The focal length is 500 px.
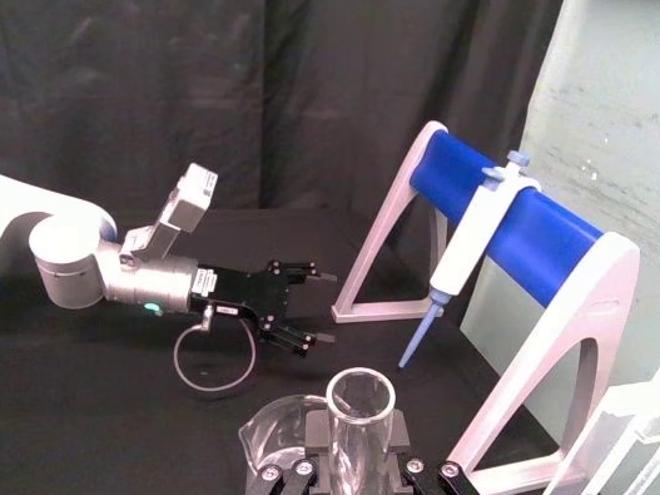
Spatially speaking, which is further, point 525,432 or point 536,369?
point 525,432

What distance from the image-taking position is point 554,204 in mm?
406

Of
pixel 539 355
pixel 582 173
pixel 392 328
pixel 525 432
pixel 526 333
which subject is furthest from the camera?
pixel 526 333

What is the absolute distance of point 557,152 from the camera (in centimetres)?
88.1

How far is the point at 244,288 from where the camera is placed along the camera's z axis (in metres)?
0.501

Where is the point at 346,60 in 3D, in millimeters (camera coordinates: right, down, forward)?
(27, -317, 851)

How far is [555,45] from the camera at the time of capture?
0.878 metres

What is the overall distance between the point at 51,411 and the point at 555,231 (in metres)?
0.489

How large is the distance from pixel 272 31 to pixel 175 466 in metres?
0.655

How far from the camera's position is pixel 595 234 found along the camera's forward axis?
0.365m

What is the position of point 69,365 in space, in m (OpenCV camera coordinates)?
(-0.284, 0.128, 0.523)

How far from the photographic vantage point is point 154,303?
18.77 inches

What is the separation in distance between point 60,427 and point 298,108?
63.0 cm

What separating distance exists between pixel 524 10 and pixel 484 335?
25.07 inches

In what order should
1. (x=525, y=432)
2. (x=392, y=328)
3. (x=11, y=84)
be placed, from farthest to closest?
(x=11, y=84) > (x=392, y=328) > (x=525, y=432)

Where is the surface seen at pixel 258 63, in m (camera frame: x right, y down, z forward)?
(-0.116, -0.299, 0.808)

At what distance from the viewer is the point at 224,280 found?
502 millimetres

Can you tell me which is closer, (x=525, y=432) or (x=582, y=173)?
(x=525, y=432)

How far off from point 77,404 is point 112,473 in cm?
9.4

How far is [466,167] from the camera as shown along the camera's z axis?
19.85 inches

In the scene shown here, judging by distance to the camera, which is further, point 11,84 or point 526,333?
point 526,333

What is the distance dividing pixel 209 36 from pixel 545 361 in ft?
2.191

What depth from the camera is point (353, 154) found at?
37.38 inches
